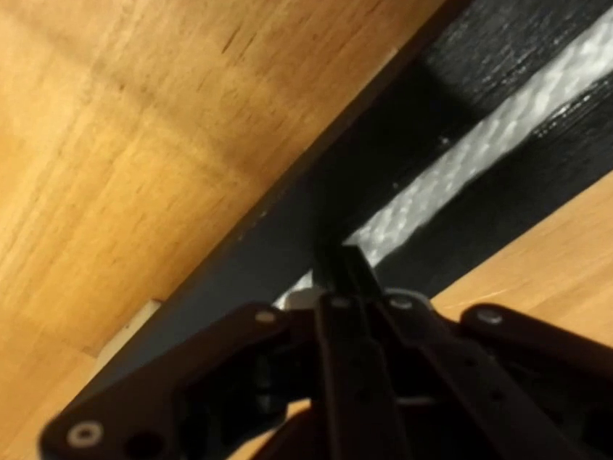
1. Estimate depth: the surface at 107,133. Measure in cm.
Roughly 21.6 cm.
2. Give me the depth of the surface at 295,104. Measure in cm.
21.0 cm from the camera.
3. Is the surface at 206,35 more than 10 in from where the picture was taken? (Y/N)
N
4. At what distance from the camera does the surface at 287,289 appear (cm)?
I'd estimate 19.1 cm.
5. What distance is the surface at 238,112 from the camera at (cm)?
It's 21.1 cm away.
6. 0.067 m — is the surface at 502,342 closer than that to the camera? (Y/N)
N
